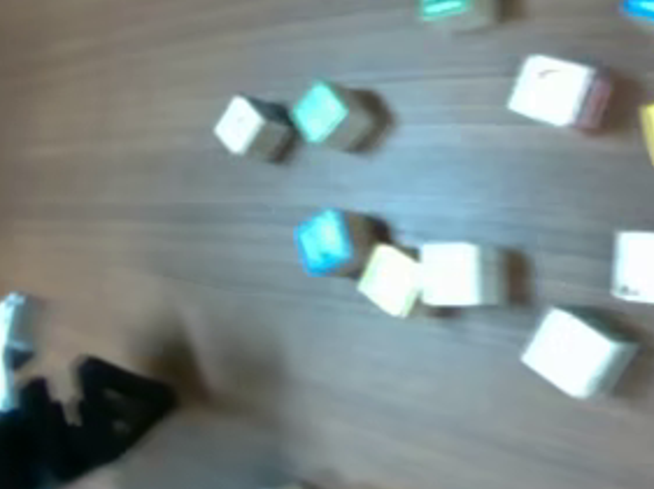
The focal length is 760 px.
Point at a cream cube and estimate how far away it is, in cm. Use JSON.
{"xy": [578, 352], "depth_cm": 33.1}
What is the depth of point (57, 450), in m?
0.442
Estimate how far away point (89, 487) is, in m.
0.589
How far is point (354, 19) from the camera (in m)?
0.476
